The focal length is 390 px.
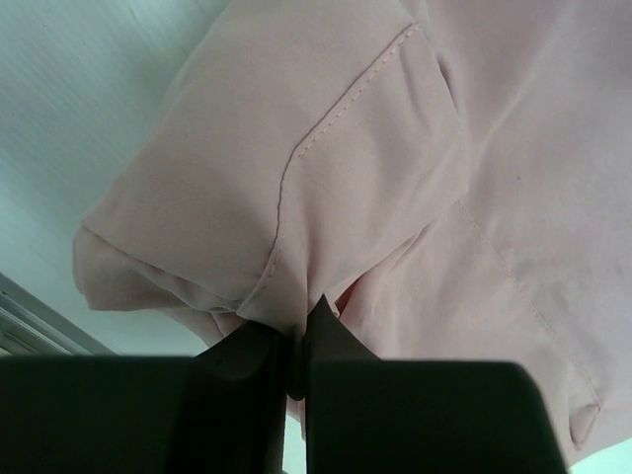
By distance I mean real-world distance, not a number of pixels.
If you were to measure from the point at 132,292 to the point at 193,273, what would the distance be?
0.095 feet

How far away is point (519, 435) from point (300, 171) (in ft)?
0.313

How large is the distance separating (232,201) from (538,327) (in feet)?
0.646

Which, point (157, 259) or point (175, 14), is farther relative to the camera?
point (175, 14)

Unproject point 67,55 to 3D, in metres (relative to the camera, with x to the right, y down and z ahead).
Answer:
(-0.083, -0.063, 0.128)

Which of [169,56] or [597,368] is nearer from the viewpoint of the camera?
[169,56]

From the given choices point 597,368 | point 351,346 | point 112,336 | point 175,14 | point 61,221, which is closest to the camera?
point 351,346

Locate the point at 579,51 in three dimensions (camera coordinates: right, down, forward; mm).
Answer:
(106, -77, 154)

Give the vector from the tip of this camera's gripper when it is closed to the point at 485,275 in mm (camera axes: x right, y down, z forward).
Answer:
(91, -1, 43)

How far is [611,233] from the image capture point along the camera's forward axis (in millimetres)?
199

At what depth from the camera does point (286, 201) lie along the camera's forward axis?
11.2cm

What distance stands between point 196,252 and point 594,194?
0.617 feet

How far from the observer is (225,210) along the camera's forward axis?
10.6 cm

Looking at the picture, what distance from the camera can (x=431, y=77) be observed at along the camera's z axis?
0.447 feet

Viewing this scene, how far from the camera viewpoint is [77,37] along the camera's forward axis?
0.413 ft

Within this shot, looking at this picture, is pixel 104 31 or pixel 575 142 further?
pixel 575 142

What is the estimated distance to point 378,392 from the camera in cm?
3.2

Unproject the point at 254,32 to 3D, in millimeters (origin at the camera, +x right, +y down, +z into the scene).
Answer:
(-18, -61, 110)

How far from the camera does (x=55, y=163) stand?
5.66 inches

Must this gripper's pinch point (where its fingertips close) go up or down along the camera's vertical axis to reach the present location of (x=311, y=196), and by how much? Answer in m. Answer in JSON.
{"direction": "up", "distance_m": 0.031}

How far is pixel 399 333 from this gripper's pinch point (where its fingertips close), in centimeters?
6.7

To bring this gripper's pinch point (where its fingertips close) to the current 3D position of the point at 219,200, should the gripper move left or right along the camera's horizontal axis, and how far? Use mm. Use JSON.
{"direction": "left", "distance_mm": 20}

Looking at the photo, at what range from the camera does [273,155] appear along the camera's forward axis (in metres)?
0.111

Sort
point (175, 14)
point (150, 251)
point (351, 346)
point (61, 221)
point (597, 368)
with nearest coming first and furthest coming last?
point (351, 346) → point (150, 251) → point (175, 14) → point (61, 221) → point (597, 368)

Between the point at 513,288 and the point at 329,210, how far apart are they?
0.437 feet

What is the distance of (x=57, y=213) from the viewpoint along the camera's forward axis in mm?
153
